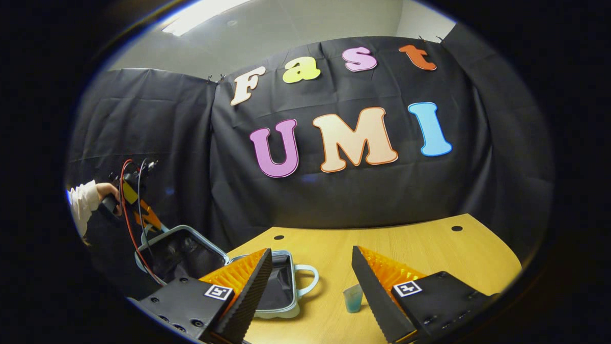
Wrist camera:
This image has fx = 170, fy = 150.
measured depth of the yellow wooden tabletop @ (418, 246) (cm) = 45.2
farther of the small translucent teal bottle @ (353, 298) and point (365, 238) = point (365, 238)
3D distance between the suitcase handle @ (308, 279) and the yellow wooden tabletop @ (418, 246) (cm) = 43.8
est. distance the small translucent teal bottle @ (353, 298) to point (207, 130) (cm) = 131.3
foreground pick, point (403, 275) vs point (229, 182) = point (403, 275)
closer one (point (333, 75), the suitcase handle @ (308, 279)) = suitcase handle @ (308, 279)
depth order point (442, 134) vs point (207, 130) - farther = point (207, 130)
